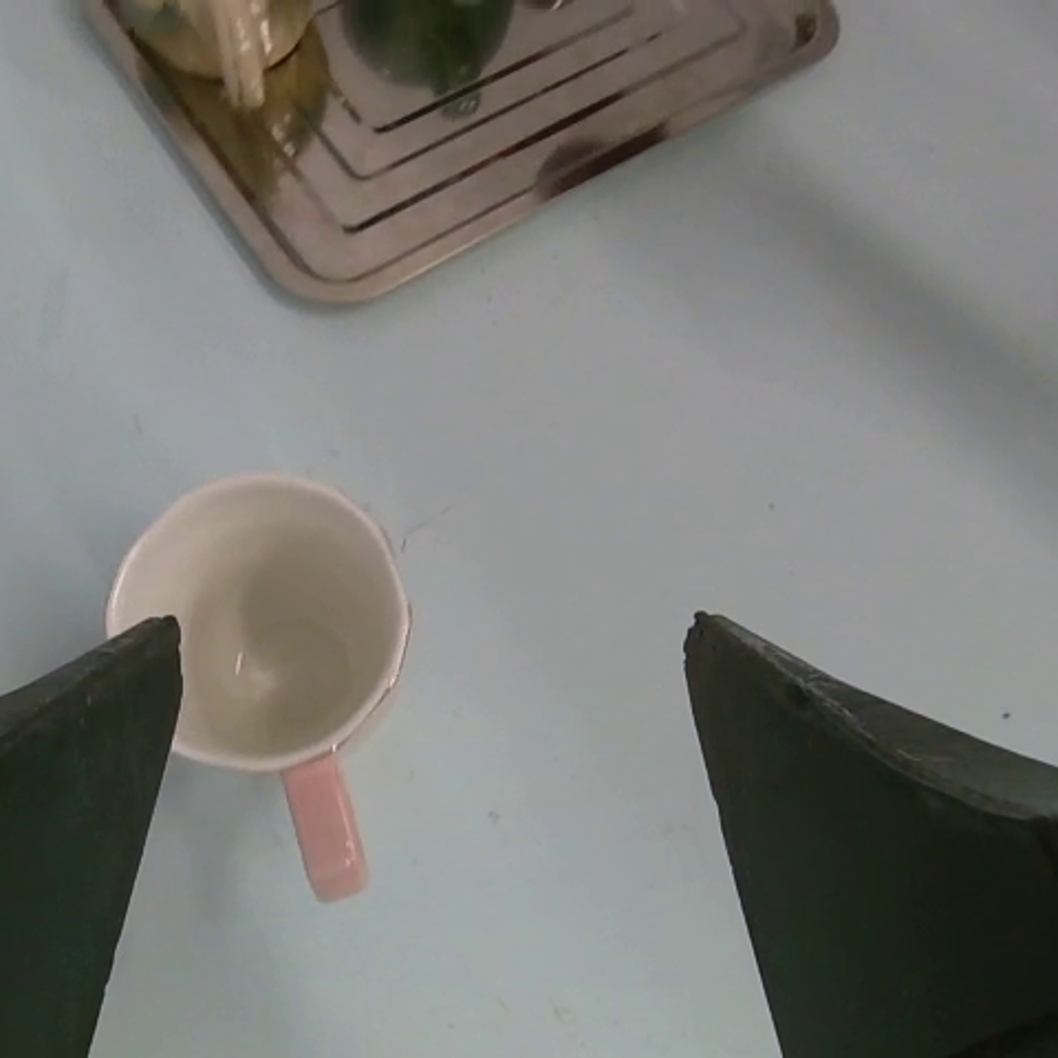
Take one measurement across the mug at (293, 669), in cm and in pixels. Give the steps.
True size: about 7.1 cm
Endpoints: (201, 761), (395, 569)
Size in pixels = sqrt((395 - 201)^2 + (761 - 569)^2) = 273 px
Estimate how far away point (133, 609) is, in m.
0.24
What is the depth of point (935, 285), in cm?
42.1
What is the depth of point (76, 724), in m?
0.11
